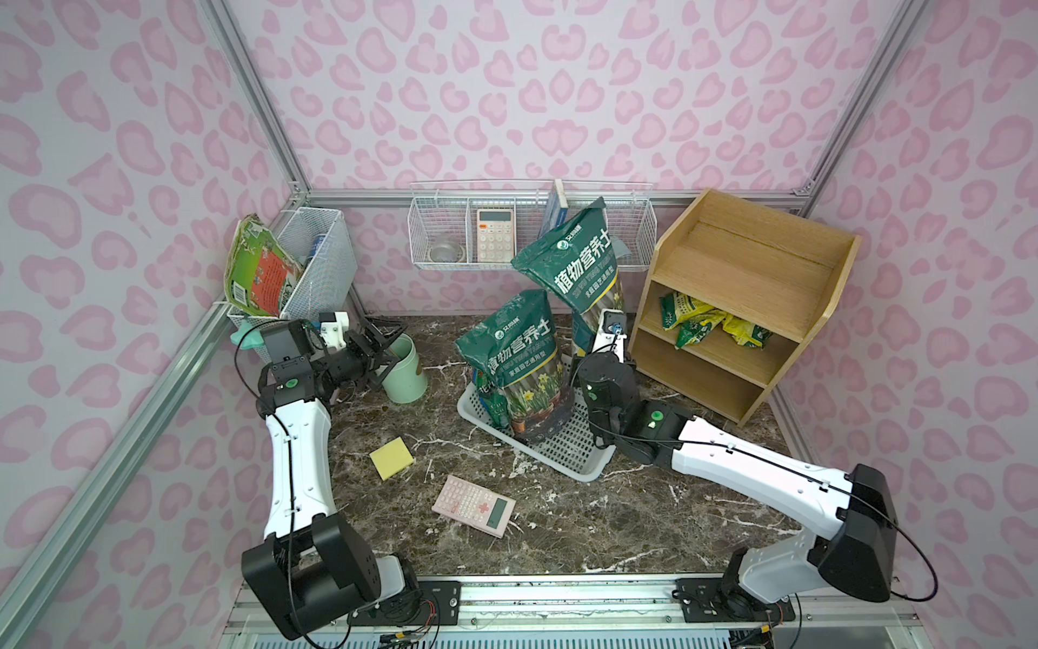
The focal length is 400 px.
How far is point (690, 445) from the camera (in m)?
0.501
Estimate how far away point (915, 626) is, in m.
0.727
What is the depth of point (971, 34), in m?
0.636
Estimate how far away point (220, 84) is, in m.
0.727
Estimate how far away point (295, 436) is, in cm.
48.7
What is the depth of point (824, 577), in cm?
46.2
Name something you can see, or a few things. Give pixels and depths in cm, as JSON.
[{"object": "clear glass bowl", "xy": [439, 253], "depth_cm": 98.4}, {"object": "green red snack bag", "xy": [259, 274], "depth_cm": 74.4}, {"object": "white mesh side basket", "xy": [327, 250], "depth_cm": 89.0}, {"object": "yellow sticky note pad", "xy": [388, 460], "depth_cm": 93.6}]
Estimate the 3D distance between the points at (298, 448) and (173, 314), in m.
0.374
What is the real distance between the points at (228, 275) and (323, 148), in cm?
39.2
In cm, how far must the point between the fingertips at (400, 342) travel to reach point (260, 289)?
27.3
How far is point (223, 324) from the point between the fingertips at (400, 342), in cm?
28.8
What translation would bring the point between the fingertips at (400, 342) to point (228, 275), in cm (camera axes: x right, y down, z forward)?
-25.0, -11.0, -9.9
